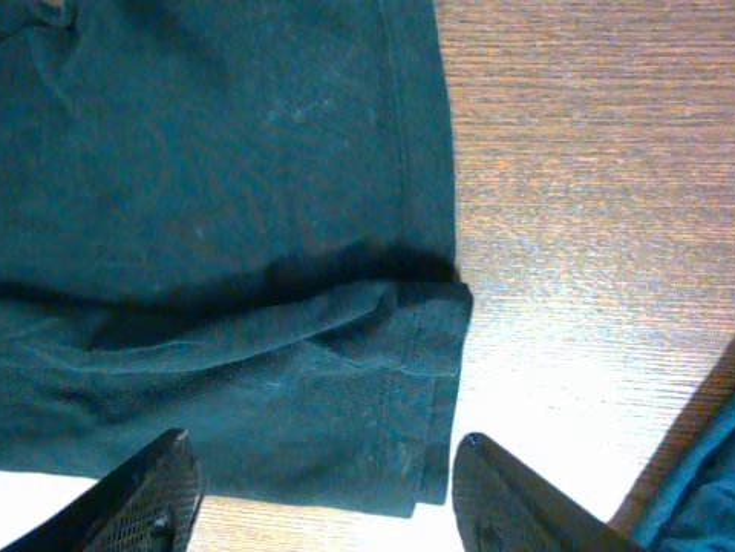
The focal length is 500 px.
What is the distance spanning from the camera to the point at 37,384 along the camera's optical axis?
0.254 metres

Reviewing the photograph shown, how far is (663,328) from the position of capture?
0.788ft

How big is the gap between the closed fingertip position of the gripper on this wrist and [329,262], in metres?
0.150

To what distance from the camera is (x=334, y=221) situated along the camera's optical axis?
235 mm

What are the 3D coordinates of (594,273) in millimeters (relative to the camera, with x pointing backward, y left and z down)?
(-236, -103, -1)

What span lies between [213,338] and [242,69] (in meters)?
0.127

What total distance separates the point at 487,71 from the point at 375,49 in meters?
0.050

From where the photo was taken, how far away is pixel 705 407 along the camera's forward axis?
0.246 metres

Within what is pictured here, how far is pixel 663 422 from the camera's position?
0.815ft

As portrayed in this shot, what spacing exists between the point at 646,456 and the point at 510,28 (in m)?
0.210

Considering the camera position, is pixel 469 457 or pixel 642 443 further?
pixel 642 443

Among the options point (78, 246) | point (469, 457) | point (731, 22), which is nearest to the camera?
point (469, 457)

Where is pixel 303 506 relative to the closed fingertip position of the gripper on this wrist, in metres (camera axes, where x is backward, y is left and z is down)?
(-0.168, 0.025, 0.088)

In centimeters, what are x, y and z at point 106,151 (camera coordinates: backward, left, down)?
(-23.2, 12.8, -6.1)

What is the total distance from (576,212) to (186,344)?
19.3 cm

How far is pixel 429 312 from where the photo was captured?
0.224 m

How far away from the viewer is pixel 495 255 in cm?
23.6

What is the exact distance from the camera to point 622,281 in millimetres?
237

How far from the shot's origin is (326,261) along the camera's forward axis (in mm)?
239

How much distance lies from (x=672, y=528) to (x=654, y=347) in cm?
8.4

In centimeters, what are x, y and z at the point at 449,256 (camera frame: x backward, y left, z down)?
(-23.6, -3.8, -0.9)

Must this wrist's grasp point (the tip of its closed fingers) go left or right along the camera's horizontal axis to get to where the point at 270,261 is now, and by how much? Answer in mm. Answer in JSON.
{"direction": "left", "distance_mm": 39}

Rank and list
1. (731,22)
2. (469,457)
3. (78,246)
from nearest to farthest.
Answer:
(469,457) → (731,22) → (78,246)

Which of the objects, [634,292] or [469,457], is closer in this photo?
[469,457]

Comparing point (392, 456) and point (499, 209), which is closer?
point (499, 209)

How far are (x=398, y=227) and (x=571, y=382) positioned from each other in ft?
0.365

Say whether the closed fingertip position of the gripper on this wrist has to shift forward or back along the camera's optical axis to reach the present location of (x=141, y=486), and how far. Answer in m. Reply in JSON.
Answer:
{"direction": "back", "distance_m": 0.027}
